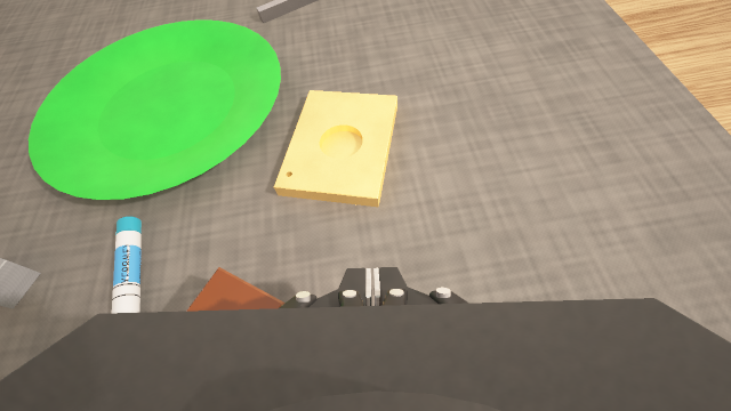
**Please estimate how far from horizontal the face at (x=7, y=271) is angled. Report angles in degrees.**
89°.

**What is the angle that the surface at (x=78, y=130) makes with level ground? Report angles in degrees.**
20°.

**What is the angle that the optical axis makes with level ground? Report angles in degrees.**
59°.

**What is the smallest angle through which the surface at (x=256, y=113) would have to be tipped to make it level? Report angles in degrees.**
15°.

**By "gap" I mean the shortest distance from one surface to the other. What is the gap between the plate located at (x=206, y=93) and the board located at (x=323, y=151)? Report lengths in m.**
0.023 metres.

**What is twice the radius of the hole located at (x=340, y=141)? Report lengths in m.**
0.032 metres.

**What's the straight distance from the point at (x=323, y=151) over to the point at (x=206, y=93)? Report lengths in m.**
0.133 metres.

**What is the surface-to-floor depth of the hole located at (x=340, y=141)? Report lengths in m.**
0.007 metres.

